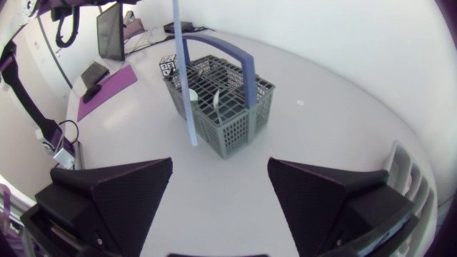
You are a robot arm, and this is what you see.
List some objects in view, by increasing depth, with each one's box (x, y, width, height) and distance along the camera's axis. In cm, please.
1. gray cutlery basket: [164, 35, 111, 124], 28.5 cm
2. black and white cube: [159, 54, 18, 22], 55.9 cm
3. black computer mouse: [83, 84, 19, 20], 58.0 cm
4. purple desk mat: [77, 65, 61, 57], 66.1 cm
5. black monitor: [97, 3, 28, 58], 72.9 cm
6. black keyboard: [81, 61, 28, 28], 75.8 cm

